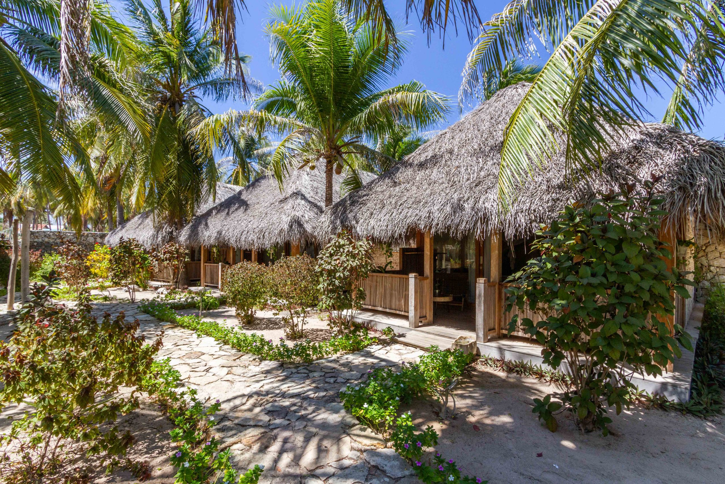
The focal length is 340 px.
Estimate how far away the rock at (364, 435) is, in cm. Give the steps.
Endpoints: (351, 427), (382, 448)
True span ≈ 34.3 cm
Apparent span = sqrt((382 - 351)^2 + (448 - 427)^2) = 37 px
Depth = focal length * true span / apparent span = 340 * 34.3 / 37 = 315.2 cm
